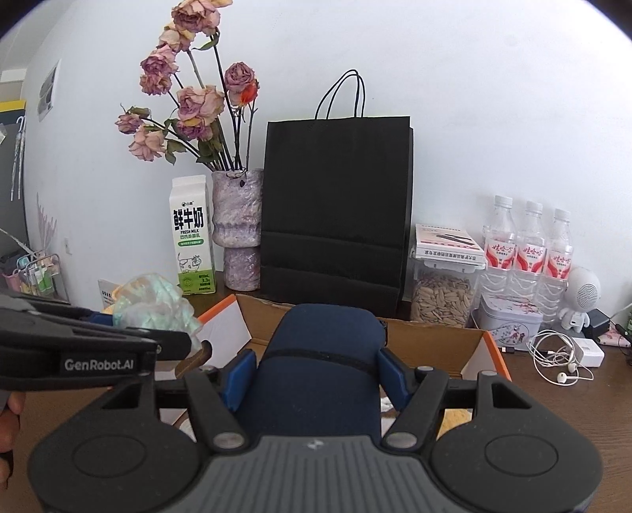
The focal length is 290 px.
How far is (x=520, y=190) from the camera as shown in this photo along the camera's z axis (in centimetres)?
41.5

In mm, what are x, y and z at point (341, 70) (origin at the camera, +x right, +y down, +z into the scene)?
(47, -422, 466)

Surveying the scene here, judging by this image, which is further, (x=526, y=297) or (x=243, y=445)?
(x=526, y=297)

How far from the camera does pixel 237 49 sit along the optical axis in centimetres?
51.4

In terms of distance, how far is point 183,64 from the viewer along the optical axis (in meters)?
0.562

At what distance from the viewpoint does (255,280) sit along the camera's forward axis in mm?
579

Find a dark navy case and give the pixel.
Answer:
(324, 374)

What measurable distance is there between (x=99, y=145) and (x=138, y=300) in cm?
110.7

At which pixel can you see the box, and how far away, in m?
[434,347], 0.327 m

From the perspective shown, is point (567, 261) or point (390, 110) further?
point (390, 110)

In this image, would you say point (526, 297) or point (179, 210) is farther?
point (179, 210)

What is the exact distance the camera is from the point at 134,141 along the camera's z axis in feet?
1.352

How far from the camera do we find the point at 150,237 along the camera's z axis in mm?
808

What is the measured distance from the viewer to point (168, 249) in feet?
2.582

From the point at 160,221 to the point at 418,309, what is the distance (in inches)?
29.06

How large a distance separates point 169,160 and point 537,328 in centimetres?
71.1

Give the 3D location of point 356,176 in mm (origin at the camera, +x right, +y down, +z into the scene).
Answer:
(60, -164, 425)

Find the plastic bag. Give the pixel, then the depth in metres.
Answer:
(154, 306), 0.166 metres

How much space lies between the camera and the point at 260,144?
1.879 ft

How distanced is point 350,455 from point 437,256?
35.9 cm
